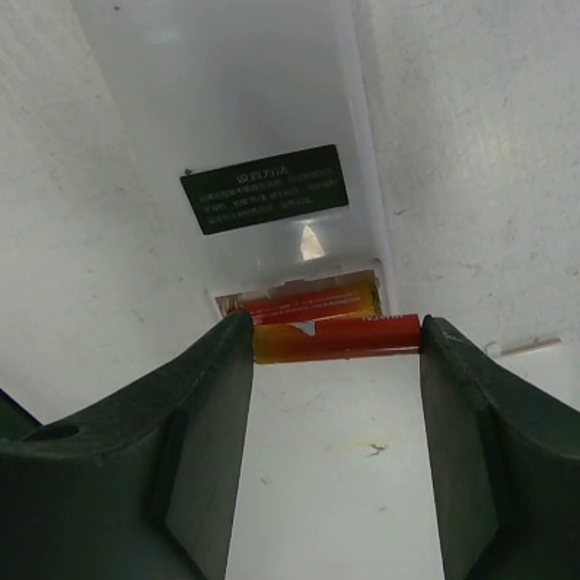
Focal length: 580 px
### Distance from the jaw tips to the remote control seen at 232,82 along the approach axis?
Approximately 2.2 cm.

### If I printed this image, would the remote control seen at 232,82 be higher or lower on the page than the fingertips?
In the image, the remote control seen at 232,82 appears higher than the fingertips.

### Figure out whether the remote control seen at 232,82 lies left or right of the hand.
Confirmed: left.

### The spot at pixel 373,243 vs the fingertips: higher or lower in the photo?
The spot at pixel 373,243 is higher in the photo.

